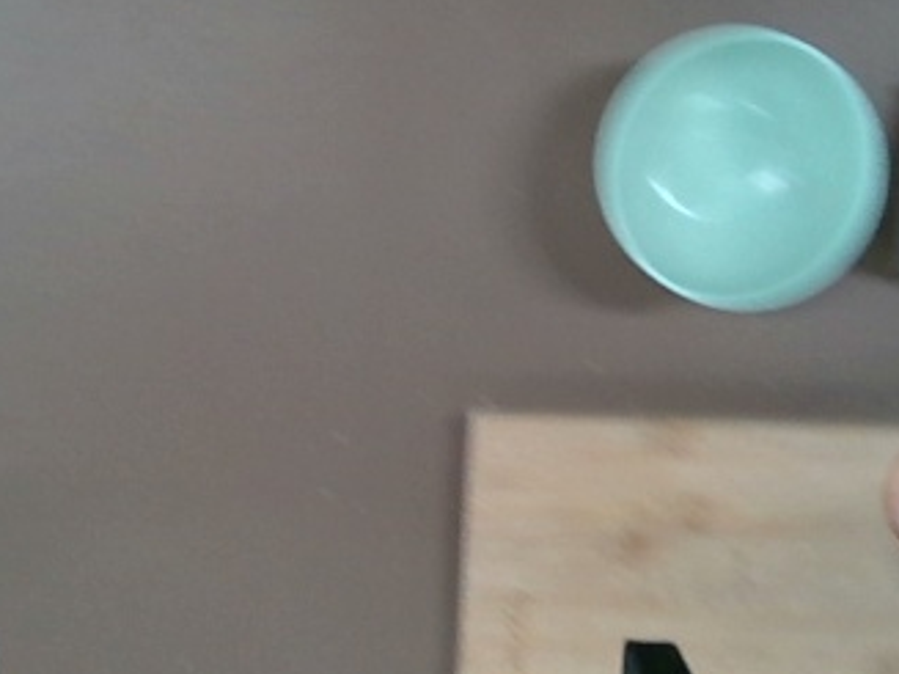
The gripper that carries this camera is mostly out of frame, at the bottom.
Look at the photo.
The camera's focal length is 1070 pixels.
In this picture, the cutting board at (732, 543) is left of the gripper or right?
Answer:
right
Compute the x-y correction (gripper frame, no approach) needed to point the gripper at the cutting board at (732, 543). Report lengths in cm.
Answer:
right 18.3 cm; down 11.0 cm
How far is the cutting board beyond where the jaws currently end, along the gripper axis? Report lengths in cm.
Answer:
about 34.4 cm
